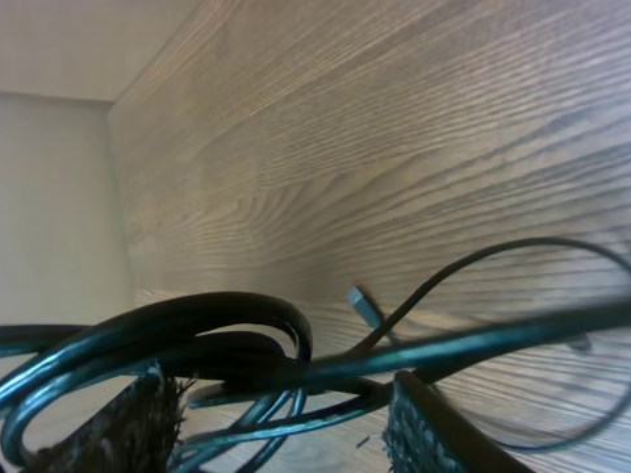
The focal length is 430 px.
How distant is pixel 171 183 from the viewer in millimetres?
667

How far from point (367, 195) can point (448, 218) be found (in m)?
0.08

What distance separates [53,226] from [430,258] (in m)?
0.77

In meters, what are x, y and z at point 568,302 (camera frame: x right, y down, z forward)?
(0.149, 0.039, 0.260)

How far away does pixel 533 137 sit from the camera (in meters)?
0.26

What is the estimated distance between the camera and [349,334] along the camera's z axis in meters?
0.40

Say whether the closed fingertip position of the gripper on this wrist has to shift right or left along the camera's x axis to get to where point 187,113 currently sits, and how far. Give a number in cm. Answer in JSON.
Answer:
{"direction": "left", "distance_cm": 17.7}

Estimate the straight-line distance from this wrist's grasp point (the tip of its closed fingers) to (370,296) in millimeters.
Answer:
289

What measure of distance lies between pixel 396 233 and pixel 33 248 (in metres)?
0.75

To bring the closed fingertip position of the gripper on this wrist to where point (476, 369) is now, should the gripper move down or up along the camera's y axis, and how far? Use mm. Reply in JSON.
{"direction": "down", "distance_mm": 60}

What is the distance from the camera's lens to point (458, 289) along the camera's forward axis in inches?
12.33

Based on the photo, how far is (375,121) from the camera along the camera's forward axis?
0.35 metres

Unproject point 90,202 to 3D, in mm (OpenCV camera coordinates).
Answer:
(-469, -70, 854)

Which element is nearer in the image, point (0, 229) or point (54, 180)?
point (0, 229)

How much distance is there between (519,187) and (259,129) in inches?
11.31

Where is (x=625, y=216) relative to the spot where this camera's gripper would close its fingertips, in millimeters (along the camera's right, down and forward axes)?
(169, -45, 139)

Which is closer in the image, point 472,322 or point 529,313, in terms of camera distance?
point 529,313

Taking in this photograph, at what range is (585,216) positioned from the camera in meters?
0.25

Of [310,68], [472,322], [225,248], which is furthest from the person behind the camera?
[225,248]

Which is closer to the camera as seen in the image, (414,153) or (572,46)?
(572,46)

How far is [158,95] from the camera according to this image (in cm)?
66.6

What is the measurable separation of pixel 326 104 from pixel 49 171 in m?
0.68

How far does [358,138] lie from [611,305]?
213 mm

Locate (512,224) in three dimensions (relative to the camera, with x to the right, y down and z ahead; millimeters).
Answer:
(124, -8, 279)

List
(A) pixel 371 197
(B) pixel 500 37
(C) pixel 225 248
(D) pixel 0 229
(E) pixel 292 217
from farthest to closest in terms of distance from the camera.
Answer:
(D) pixel 0 229 → (C) pixel 225 248 → (E) pixel 292 217 → (A) pixel 371 197 → (B) pixel 500 37

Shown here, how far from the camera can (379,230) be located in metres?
0.36

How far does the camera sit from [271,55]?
438mm
